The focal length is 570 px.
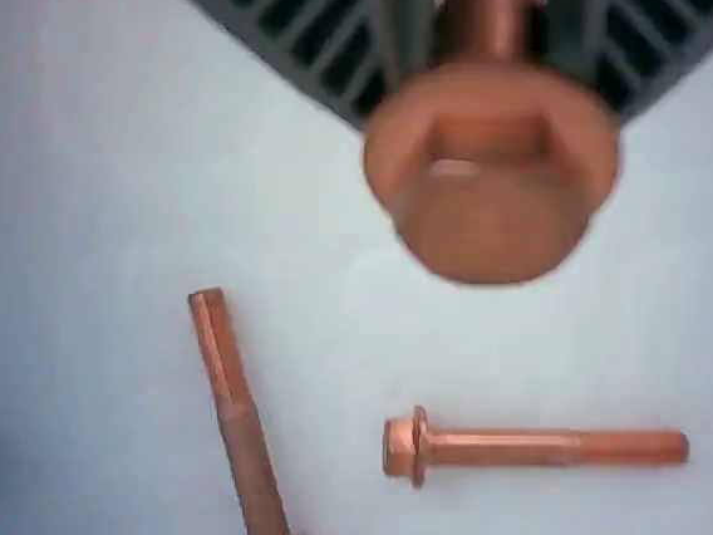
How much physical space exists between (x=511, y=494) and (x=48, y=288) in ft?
0.858

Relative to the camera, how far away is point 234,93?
28.6cm

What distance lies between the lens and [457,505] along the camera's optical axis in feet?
0.967

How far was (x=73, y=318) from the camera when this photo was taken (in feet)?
0.951

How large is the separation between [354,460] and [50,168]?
21.6 centimetres

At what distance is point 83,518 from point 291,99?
243 millimetres

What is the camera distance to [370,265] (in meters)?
0.291

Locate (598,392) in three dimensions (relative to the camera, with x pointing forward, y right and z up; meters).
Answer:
(0.294, 0.123, -0.064)

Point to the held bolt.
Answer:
[490, 180]

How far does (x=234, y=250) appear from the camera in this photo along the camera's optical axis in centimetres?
28.9

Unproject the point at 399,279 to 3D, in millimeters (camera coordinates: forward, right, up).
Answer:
(291, 22, -6)

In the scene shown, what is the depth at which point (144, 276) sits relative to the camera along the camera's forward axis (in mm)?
289

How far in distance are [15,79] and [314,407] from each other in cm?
22.7

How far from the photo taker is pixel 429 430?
28.4 centimetres

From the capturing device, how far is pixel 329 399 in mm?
293
